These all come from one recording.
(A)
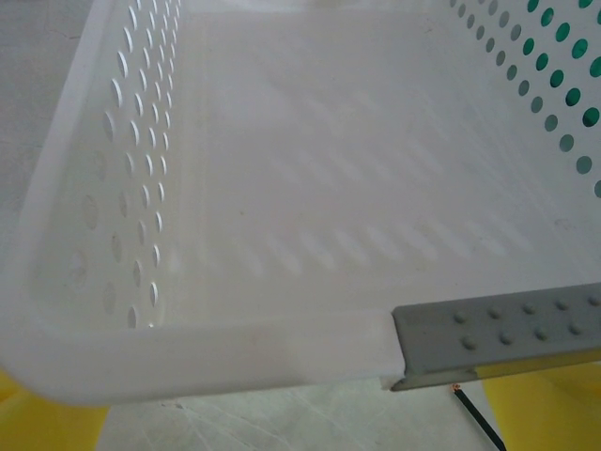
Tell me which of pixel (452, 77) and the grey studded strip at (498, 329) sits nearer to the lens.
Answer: the grey studded strip at (498, 329)
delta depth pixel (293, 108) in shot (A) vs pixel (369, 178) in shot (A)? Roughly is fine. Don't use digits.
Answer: three centimetres
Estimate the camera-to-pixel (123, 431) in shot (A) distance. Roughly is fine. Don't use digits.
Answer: twelve centimetres
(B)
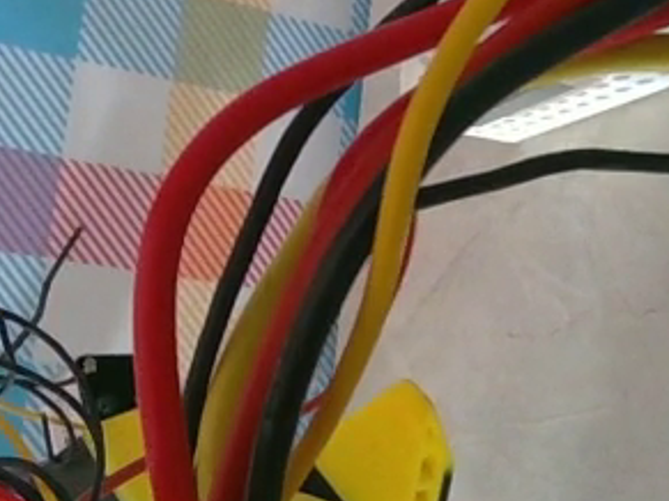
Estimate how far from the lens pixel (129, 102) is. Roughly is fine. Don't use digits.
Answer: seventy-eight centimetres
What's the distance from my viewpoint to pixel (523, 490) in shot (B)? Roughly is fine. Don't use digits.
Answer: fifty-six centimetres
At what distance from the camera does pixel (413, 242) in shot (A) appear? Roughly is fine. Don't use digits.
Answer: sixteen centimetres
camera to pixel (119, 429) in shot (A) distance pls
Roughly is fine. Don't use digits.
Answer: twelve centimetres
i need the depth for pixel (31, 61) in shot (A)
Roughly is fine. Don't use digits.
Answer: twenty-three centimetres
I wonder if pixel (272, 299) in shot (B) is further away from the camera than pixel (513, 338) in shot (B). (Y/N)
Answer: N
